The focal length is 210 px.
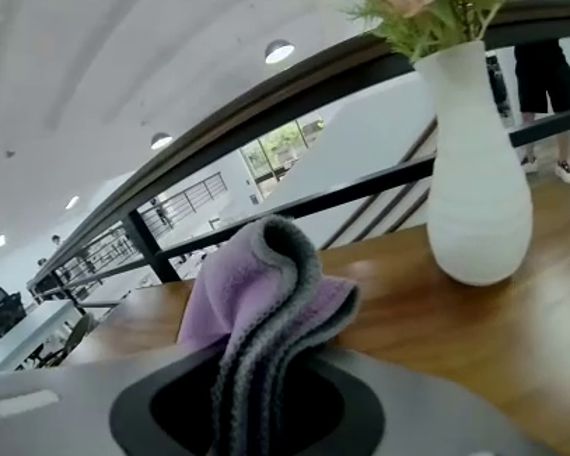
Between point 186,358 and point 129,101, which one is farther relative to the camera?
point 129,101

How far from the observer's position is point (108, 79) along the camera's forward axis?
274.6 centimetres

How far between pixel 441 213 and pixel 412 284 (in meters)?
0.092

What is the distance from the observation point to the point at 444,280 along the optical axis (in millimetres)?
219

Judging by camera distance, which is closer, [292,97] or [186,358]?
[186,358]

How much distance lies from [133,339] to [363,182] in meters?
0.581

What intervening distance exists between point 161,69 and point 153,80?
0.353m

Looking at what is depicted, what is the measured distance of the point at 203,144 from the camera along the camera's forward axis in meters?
0.418

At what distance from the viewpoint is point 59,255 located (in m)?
0.858

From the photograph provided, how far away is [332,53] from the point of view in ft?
1.019

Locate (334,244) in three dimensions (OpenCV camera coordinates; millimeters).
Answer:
(435, 141, 1876)

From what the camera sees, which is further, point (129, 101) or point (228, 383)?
point (129, 101)

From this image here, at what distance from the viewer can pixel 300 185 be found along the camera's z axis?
1.902 meters

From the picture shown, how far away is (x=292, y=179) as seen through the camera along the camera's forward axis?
6.283ft

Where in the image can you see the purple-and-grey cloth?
(259, 298)

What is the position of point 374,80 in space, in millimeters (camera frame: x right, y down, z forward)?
(168, -266, 335)

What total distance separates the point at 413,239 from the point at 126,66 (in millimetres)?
5005

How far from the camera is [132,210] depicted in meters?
0.545
